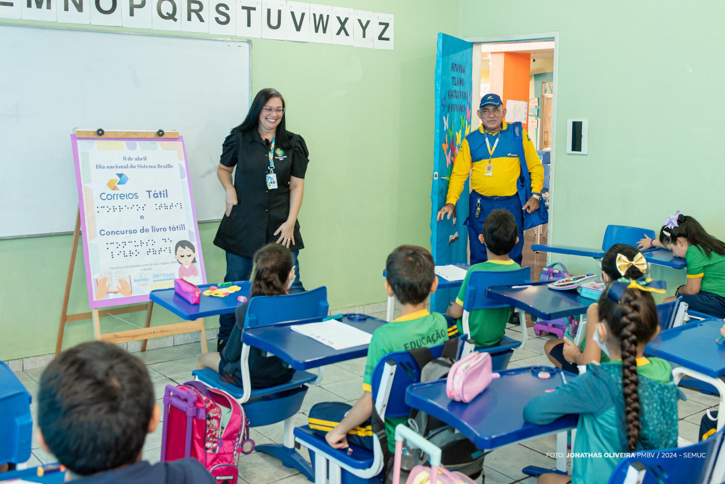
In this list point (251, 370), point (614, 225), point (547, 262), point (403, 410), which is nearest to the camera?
point (403, 410)

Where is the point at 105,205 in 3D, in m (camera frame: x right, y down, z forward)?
(-1.50, -0.21, 3.93)

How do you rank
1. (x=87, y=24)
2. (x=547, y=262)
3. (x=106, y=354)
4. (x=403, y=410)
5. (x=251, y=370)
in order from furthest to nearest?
(x=547, y=262) → (x=87, y=24) → (x=251, y=370) → (x=403, y=410) → (x=106, y=354)

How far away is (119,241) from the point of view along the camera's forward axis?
3955 millimetres

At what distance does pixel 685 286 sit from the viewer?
4238 mm

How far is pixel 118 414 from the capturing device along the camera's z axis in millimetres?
1098

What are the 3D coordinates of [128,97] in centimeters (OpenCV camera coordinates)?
(-147, -91, 423)

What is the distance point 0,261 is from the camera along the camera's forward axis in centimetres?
396

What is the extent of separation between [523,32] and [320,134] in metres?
1.91

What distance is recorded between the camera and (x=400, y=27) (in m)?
5.55

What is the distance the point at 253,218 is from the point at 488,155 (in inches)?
72.8

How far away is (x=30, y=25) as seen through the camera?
12.6ft

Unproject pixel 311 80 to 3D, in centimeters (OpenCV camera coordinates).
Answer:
(-38, -121, 506)

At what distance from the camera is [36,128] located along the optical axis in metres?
3.93

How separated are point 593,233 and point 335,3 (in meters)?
2.66

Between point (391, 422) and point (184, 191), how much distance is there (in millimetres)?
2629

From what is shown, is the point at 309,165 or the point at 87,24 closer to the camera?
the point at 87,24

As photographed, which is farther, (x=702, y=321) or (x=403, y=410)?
(x=702, y=321)

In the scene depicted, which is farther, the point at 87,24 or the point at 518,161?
the point at 518,161

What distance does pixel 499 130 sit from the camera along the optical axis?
4996mm

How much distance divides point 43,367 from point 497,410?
335 centimetres

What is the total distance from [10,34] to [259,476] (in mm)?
2818

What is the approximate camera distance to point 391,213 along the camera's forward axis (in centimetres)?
570
